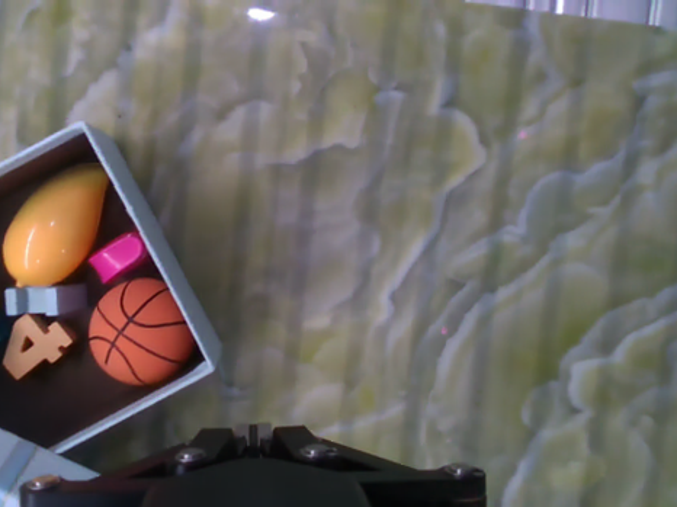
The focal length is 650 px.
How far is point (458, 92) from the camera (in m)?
0.405
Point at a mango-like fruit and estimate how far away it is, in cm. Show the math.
Location: (50, 237)
Edges: (30, 197), (88, 255)
Size in pixels = √((88 - 30)² + (255 - 197)²) = 82 px
Real size ≈ 4.5 cm
Distance from the camera = focal length × real size / size in pixels = 650 × 4.5 / 82 = 35.7 cm
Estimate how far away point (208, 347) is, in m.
0.354
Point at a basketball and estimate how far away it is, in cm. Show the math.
Location: (140, 331)
Edges: (113, 288), (161, 380)
Size in pixels = √((161 - 113)² + (380 - 288)²) = 104 px
Real size ≈ 5.7 cm
Distance from the camera = focal length × real size / size in pixels = 650 × 5.7 / 104 = 35.6 cm
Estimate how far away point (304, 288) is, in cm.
41.1
